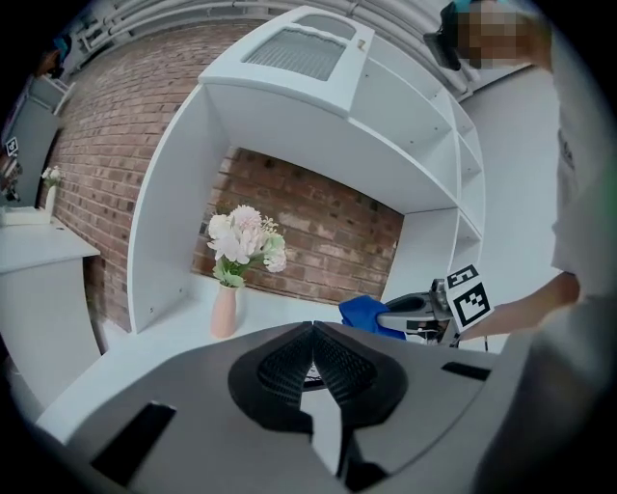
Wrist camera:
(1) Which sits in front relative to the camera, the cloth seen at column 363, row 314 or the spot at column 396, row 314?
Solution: spot at column 396, row 314
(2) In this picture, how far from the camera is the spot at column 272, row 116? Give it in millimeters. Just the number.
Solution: 241
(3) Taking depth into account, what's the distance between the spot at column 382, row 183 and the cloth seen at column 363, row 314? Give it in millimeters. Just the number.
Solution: 363
